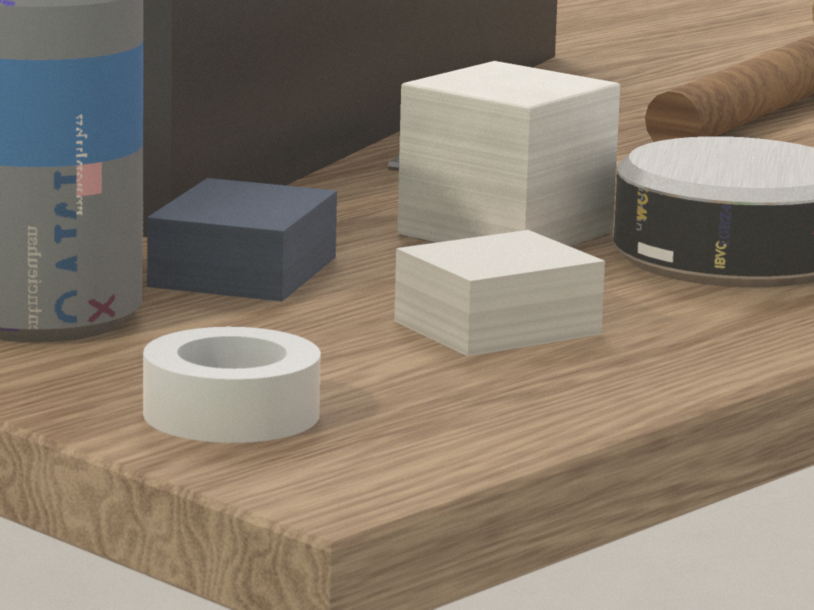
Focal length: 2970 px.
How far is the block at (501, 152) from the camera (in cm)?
107.2
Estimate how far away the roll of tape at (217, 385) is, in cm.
84.4
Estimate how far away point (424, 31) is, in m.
1.240
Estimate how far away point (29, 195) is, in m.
0.912
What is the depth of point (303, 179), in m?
1.146
